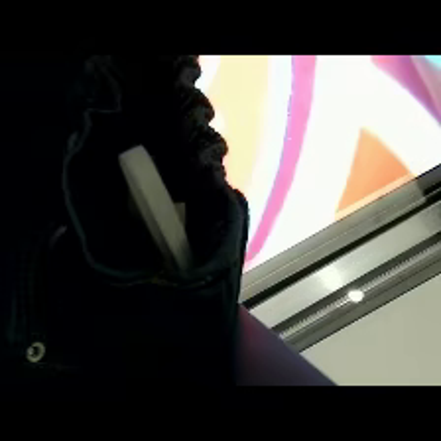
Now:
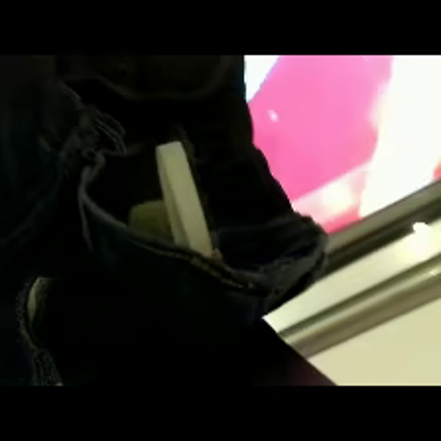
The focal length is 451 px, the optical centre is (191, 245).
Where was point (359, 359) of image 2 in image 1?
hidden
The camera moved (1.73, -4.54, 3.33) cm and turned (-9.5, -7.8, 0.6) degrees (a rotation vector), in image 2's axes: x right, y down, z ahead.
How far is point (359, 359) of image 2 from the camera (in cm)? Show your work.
Same point in image 1: hidden, so can't triangulate
Estimated depth ≈ 37.7 cm
